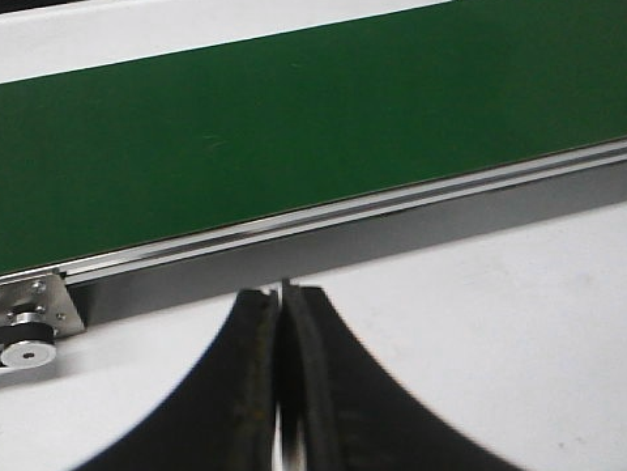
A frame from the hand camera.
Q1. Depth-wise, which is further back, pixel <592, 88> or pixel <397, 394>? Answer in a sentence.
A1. Pixel <592, 88> is further away.

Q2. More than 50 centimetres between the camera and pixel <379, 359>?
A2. no

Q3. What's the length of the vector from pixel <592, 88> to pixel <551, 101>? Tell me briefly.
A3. Somewhere around 2.9 centimetres.

